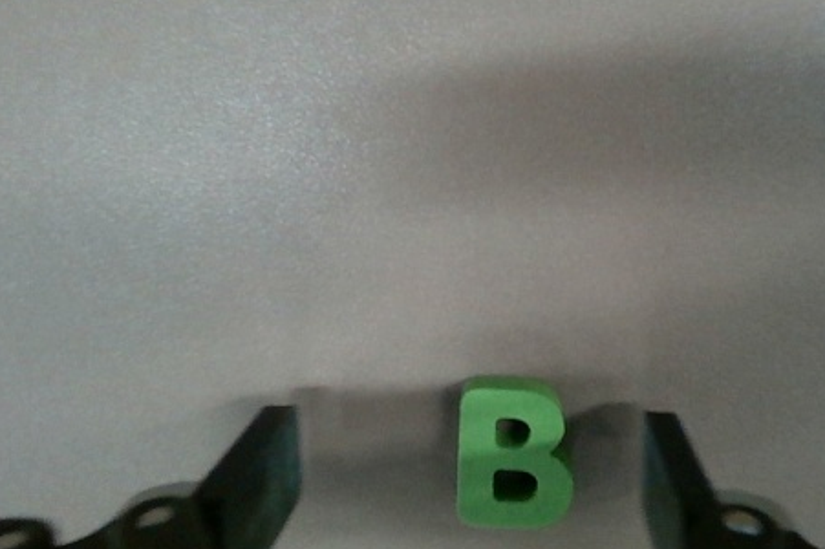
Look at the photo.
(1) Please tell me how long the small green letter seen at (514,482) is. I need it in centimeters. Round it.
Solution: roughly 3 cm
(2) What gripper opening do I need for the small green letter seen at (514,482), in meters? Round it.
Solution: roughly 0.02 m
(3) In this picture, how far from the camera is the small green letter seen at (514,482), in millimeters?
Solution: roughly 155 mm
